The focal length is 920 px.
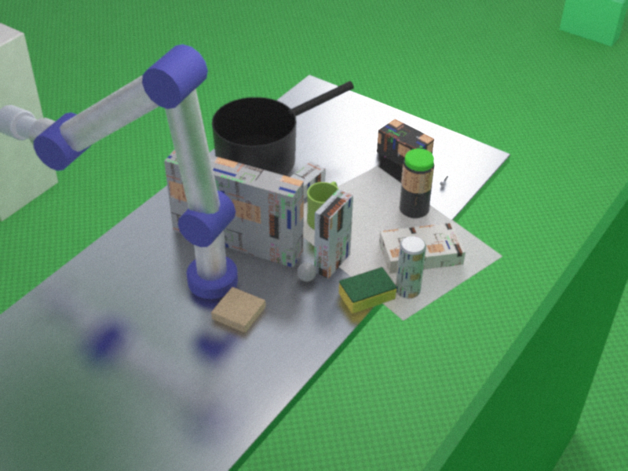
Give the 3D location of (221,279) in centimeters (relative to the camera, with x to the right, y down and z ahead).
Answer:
(-19.0, 9.1, 189.8)

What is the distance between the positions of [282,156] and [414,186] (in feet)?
1.08

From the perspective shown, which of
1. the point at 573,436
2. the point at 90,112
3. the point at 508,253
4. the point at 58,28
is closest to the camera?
the point at 90,112

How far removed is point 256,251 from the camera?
198.9 centimetres

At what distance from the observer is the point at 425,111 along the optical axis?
393.6 centimetres

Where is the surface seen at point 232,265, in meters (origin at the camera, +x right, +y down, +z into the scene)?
(-0.170, 0.063, 1.929)

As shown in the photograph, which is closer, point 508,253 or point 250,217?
point 250,217

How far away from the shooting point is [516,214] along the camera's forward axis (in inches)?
135.94

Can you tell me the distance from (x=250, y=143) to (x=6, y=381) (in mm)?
857

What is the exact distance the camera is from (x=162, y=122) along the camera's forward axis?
3.86m

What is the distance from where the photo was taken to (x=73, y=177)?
3589 millimetres

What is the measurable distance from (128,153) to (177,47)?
2.14 meters

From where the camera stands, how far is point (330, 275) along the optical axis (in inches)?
76.88

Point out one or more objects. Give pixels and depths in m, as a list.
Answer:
- box (436,239): 1.988 m

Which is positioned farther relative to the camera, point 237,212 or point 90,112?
point 237,212

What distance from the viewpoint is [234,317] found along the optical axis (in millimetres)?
1841

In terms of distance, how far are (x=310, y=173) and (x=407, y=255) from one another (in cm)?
41.8

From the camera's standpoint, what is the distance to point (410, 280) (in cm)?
186.9
